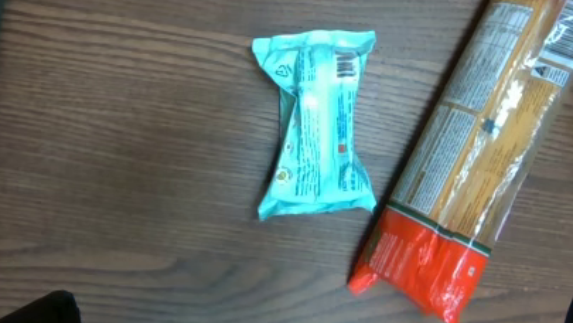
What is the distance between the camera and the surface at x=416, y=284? 294 millimetres
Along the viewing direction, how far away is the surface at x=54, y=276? 329 millimetres
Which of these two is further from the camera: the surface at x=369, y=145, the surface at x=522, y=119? The surface at x=369, y=145
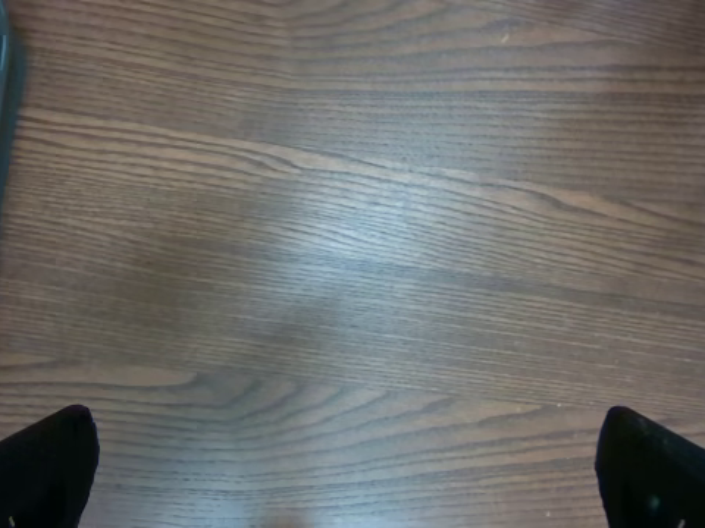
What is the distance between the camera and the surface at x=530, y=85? 356 millimetres
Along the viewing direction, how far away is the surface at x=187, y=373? 323 millimetres
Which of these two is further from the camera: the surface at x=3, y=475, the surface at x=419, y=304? The surface at x=419, y=304
